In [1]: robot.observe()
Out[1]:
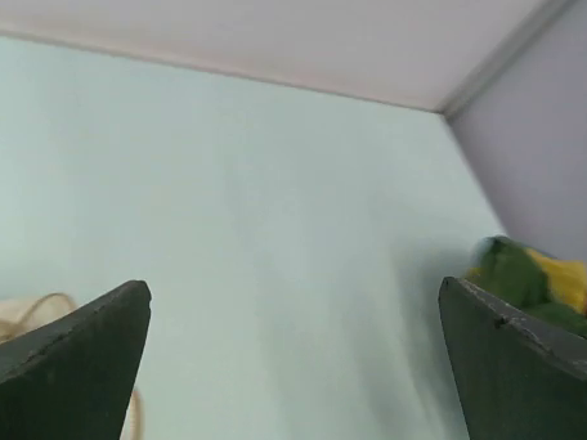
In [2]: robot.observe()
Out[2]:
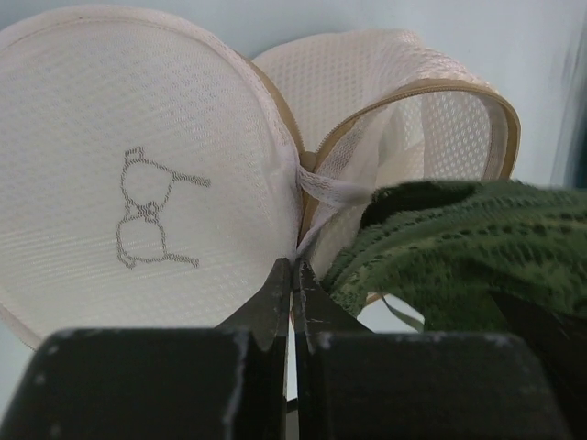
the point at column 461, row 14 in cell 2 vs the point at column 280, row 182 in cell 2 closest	the point at column 280, row 182 in cell 2
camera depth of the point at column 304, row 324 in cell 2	8.1 cm
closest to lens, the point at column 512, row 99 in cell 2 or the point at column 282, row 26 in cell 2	the point at column 282, row 26 in cell 2
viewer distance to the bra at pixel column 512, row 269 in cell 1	60.4 cm
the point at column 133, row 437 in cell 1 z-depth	40.6 cm
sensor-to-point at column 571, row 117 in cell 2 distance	41.3 cm
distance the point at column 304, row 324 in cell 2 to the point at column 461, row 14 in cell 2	31.9 cm
